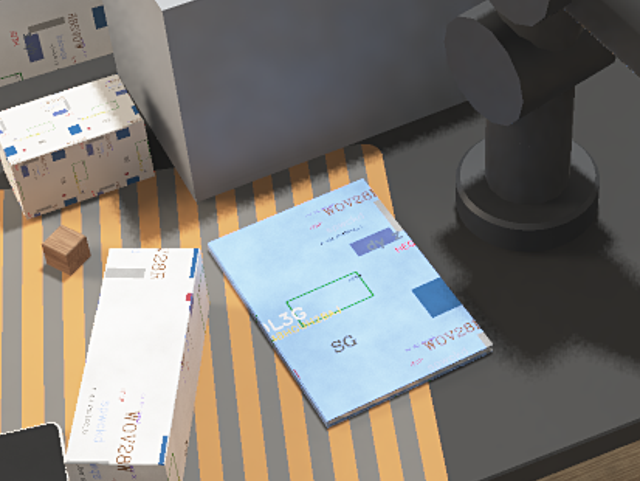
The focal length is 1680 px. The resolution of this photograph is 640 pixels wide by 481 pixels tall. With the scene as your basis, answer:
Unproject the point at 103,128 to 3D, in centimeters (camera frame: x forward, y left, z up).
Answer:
(150.1, 19.1, 9.9)

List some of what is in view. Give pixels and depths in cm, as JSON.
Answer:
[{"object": "box", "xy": [140, 384], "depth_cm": 129.8}, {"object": "book", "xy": [347, 301], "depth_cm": 142.2}]

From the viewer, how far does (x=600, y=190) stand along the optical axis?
1504 mm

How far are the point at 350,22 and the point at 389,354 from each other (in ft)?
0.974

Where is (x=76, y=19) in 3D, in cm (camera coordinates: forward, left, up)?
(174.8, 24.9, 22.6)

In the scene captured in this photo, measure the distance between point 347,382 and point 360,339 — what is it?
46 mm

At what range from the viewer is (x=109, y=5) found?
156.7cm

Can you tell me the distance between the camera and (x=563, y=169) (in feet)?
4.716

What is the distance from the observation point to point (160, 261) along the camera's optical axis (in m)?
1.385

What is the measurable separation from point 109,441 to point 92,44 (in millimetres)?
629

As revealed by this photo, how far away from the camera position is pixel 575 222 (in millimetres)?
1444

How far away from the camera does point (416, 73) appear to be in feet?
5.060

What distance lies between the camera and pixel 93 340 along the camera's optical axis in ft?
4.370

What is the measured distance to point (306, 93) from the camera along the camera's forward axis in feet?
4.916
